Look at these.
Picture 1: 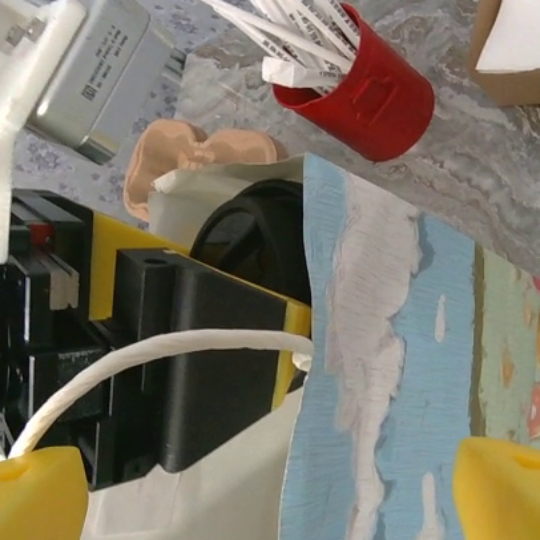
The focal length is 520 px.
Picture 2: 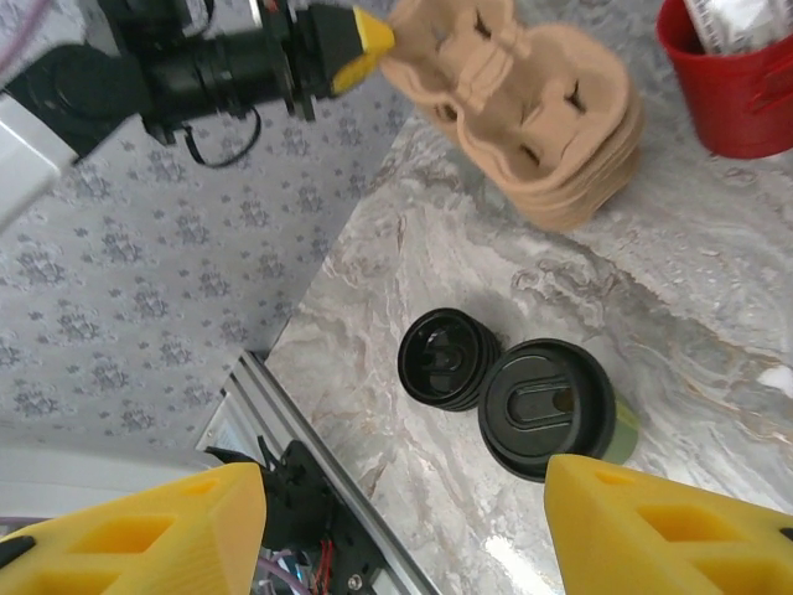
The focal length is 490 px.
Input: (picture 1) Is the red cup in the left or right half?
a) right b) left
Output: a)
